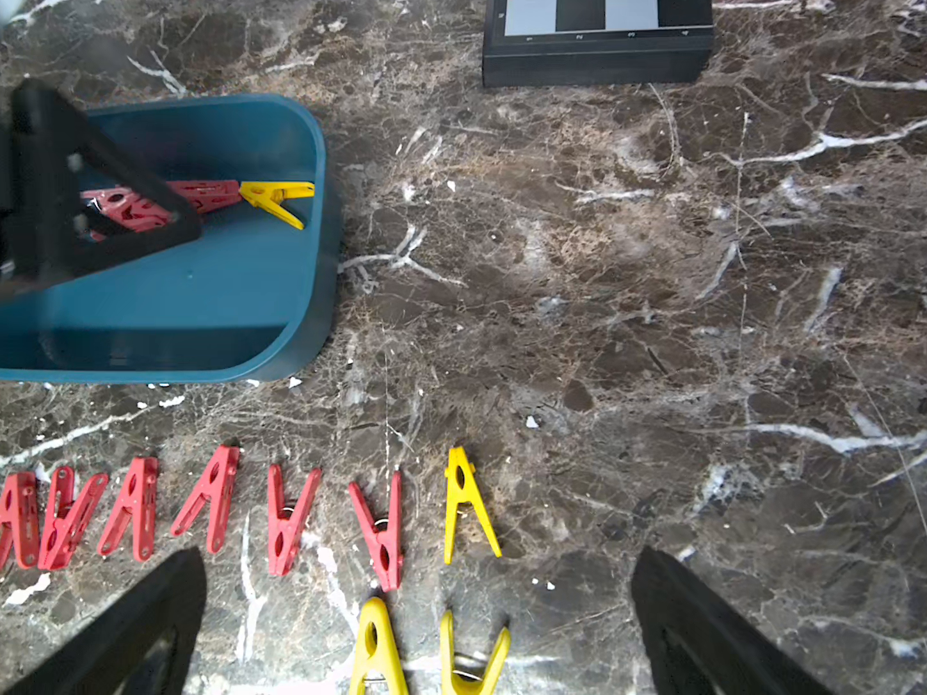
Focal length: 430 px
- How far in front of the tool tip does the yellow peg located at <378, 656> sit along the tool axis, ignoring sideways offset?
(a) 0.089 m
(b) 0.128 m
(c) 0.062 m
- (c) 0.062 m
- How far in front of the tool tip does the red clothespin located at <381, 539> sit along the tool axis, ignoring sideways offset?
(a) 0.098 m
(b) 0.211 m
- (a) 0.098 m
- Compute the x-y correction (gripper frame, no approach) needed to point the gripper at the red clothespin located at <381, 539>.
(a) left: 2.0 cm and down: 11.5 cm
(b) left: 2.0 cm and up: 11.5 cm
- (a) left: 2.0 cm and down: 11.5 cm
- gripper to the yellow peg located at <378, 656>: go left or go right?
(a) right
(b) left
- (b) left
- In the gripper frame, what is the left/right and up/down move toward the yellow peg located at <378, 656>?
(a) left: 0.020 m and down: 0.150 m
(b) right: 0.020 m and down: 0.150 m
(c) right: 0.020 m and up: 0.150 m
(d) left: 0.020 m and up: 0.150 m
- (a) left: 0.020 m and down: 0.150 m
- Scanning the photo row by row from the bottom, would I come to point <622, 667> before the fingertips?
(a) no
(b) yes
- (b) yes
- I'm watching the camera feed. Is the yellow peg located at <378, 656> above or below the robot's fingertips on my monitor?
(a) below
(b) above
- (a) below
